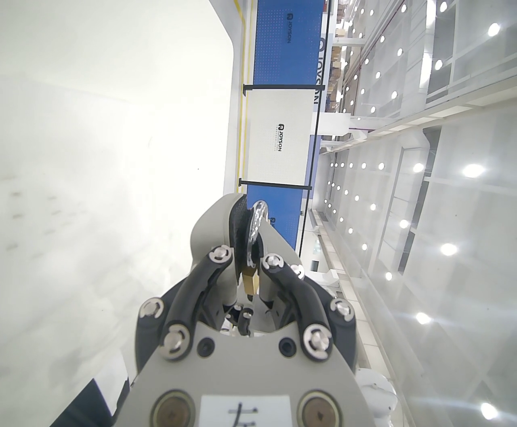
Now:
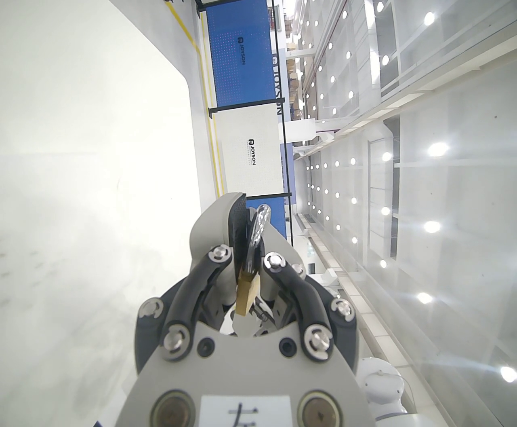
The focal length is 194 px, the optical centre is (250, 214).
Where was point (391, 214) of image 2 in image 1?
[409, 228]
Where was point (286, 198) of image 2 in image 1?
[305, 191]
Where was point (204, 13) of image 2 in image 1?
out of view
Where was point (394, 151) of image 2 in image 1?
[427, 164]
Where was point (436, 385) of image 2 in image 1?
[413, 404]
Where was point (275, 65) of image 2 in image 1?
[321, 50]
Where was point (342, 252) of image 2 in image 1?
[349, 256]
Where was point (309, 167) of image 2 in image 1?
[334, 164]
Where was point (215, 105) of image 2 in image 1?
[250, 82]
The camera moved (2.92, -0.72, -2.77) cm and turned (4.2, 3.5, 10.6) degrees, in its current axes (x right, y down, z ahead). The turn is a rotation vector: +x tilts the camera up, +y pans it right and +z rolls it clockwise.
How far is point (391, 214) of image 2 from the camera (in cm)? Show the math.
Match in image 1: (409, 228)
Lens distortion: too large to triangulate
Estimated depth ≈ 469.8 cm
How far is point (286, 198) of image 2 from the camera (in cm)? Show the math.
Match in image 1: (305, 191)
Lens distortion: small
Corrected for the turn = (305, 191) rotated by (-4.2, -3.5, -10.6) degrees = (288, 197)
Disparity in x = 288 - 286 = 2 px, too small to triangulate
Estimated depth ≈ 299.6 cm
